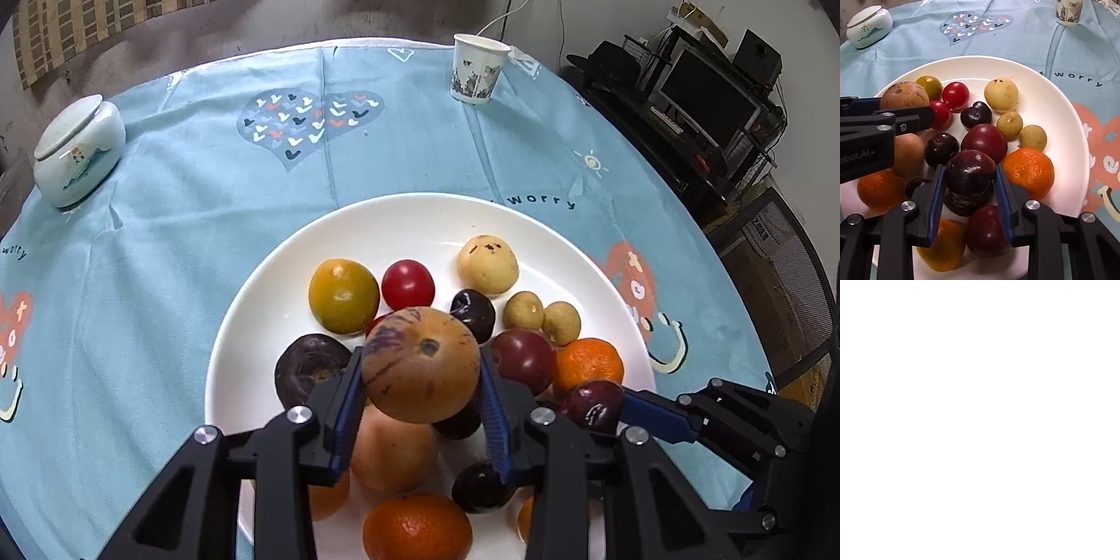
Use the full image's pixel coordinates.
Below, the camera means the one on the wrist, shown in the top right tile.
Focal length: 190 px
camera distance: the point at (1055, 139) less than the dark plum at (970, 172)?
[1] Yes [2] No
2
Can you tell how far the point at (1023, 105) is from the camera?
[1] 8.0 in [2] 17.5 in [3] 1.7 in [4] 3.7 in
1
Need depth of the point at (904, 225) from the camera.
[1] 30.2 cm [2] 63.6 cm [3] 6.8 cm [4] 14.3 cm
3
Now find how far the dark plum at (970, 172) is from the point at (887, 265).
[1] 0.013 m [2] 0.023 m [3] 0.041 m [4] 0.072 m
4
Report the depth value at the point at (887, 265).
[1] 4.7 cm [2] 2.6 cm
1
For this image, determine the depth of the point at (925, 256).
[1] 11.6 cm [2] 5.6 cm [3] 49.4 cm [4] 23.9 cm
1
